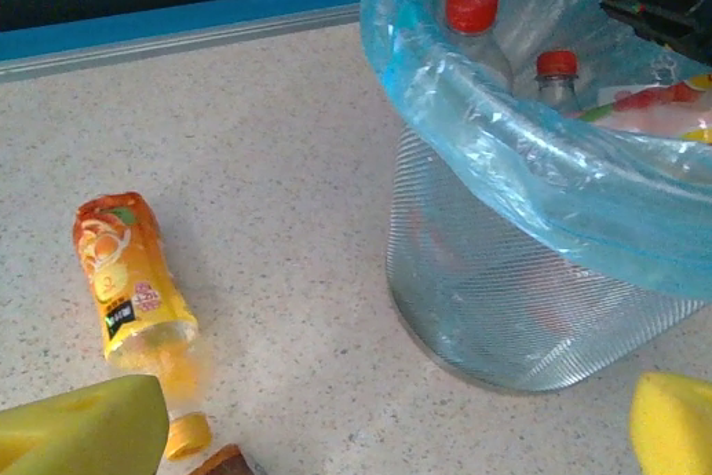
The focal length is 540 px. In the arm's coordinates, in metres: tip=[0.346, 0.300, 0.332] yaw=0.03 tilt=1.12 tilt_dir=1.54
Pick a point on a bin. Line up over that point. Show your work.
Bin: at (552, 278)
Where the gripper would land: below the image
Error right in the image ≈ 0.094 m
Error up in the image ≈ 0.101 m
Image right, in the arm's axes = (cos(yaw), sin(yaw)) = (cos(0.03), sin(0.03)) = (1.000, 0.030)
Image up, in the arm's axes = (-sin(yaw), cos(yaw)) = (-0.030, 1.000)
Move = error right × image right + error up × image up = 0.094 × (1.000, 0.030) + 0.101 × (-0.030, 1.000) = (0.091, 0.104) m
Goal = tip + move = (0.346, 0.300) + (0.091, 0.104) = (0.437, 0.404) m
Length of the move = √(0.091² + 0.104²) = 0.138 m
Already lined up (within 0.02 m)? 0.138 ≥ 0.02, so no
